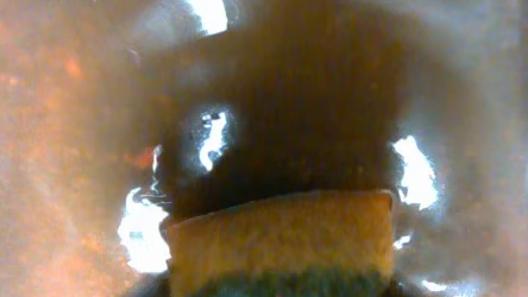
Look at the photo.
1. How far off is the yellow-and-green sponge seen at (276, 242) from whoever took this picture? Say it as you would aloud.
eight centimetres
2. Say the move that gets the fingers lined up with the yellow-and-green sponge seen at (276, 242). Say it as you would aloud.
right: zero centimetres and up: two centimetres
